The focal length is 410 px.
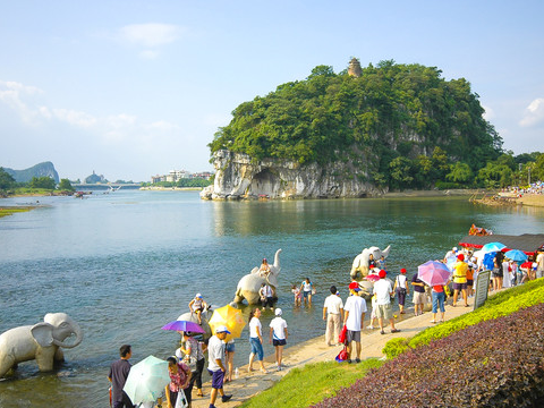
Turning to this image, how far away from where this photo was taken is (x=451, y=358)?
575cm

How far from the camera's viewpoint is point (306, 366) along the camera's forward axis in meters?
10.2

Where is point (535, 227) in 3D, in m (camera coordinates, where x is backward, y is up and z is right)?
(-41.40, -2.35, 26.44)

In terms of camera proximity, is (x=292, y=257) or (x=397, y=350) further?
(x=292, y=257)

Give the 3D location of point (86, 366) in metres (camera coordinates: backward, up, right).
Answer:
(-12.38, -4.92, -5.60)

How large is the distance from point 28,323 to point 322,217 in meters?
45.0

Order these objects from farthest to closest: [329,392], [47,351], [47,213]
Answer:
[47,213] > [47,351] > [329,392]

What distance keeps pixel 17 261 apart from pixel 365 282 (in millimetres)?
25756

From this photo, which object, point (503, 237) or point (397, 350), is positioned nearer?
point (397, 350)

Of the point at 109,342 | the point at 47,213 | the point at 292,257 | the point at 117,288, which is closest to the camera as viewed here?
the point at 109,342

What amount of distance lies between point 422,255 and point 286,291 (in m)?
12.5

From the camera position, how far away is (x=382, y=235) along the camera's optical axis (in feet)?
126

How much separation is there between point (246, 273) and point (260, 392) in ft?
49.5

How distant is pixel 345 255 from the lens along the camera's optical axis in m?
29.4

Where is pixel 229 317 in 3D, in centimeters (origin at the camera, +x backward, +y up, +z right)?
(-1052, -292, -109)

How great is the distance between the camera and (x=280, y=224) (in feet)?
163

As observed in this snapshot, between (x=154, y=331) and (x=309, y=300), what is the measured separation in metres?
6.57

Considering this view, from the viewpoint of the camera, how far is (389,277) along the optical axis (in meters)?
22.8

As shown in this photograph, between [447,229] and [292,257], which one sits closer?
[292,257]

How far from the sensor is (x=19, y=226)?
53.5 meters

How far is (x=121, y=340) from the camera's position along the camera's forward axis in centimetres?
1432

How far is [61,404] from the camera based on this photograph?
10.3m

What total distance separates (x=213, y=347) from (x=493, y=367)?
580 cm
